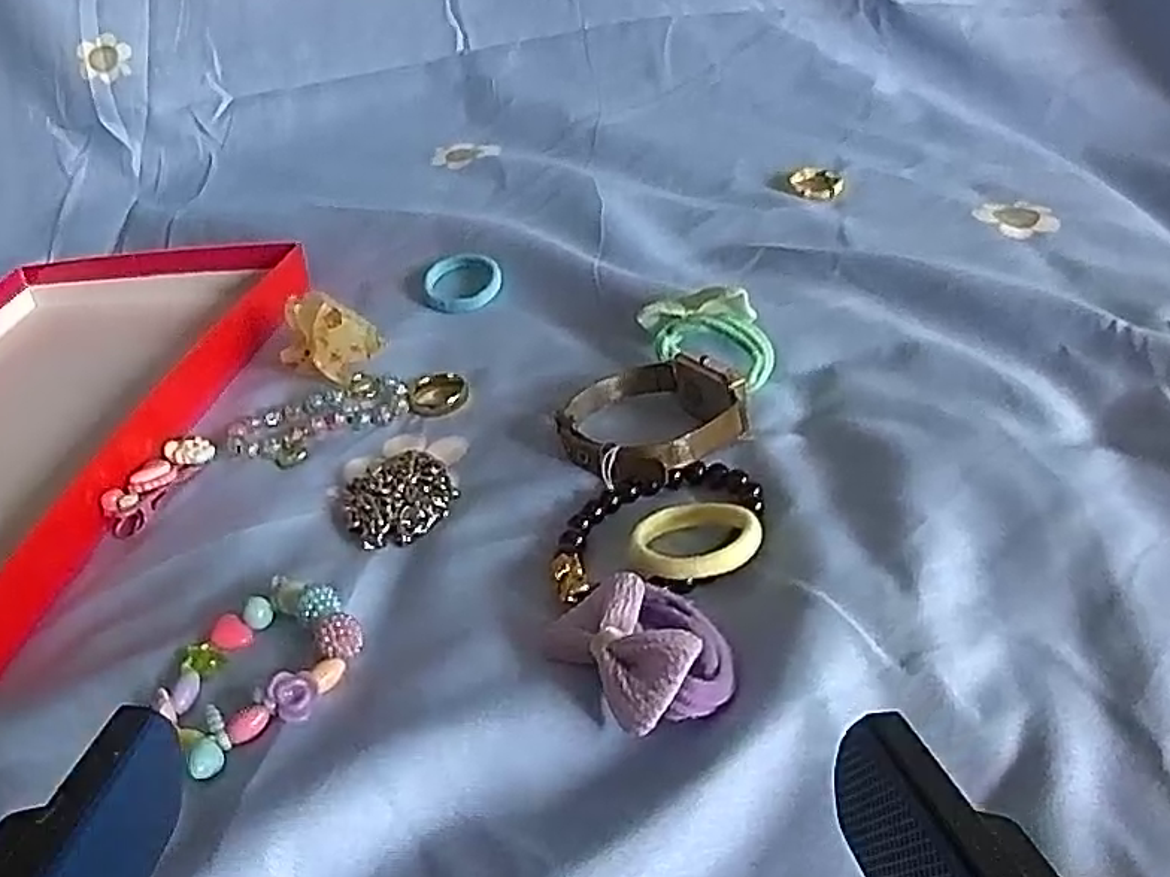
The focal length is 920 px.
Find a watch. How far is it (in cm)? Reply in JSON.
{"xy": [657, 413], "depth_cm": 32.1}
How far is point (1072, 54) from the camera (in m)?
0.49
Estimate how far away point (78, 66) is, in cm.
63.1
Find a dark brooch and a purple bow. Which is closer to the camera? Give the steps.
Dark brooch: at (399, 498), depth ≈ 30.7 cm
Purple bow: at (645, 655), depth ≈ 20.1 cm
Compare the depths: 20.1 < 30.7
Answer: purple bow
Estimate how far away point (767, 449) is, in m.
0.29
